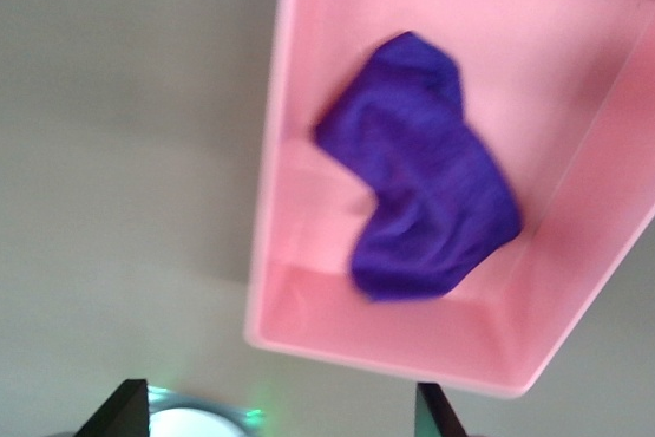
- What does the arm have to do, in the gripper's frame, to bring its fingertips to the pink rectangular plastic bin at (567, 34)? Round it.
- 18 centimetres to the right, 17 centimetres up and 17 centimetres forward in the hand's frame.
